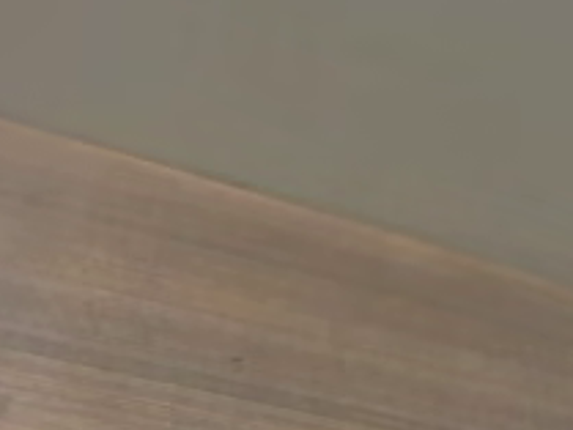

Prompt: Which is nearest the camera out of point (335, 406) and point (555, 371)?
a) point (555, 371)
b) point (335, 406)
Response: b) point (335, 406)

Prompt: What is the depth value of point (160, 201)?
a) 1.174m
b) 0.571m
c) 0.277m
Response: b) 0.571m

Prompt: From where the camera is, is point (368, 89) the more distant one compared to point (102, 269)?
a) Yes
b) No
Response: a) Yes

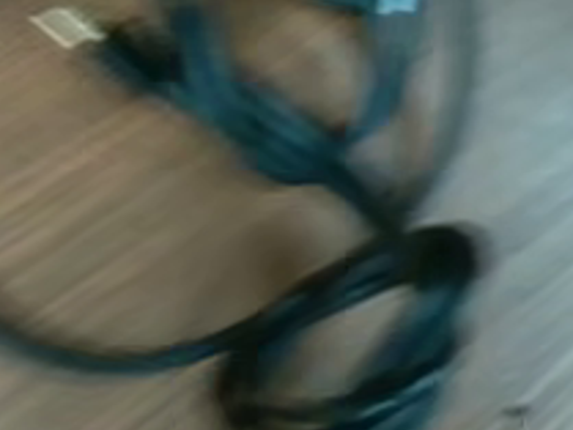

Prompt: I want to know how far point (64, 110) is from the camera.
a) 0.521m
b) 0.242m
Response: b) 0.242m

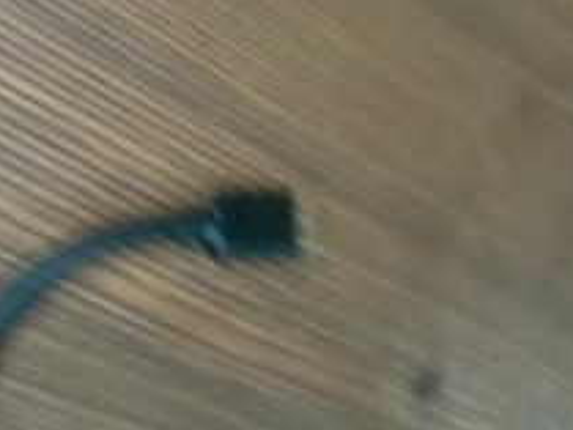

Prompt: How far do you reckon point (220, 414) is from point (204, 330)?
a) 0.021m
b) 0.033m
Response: a) 0.021m

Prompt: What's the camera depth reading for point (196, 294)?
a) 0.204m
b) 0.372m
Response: a) 0.204m

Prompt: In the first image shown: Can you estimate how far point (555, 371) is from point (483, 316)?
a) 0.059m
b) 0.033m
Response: a) 0.059m

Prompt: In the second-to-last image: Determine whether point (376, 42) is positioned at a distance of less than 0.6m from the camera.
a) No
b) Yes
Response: b) Yes

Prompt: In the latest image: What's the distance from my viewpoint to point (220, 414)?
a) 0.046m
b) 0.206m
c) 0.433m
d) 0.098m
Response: b) 0.206m

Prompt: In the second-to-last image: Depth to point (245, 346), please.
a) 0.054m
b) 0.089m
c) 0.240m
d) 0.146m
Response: c) 0.240m

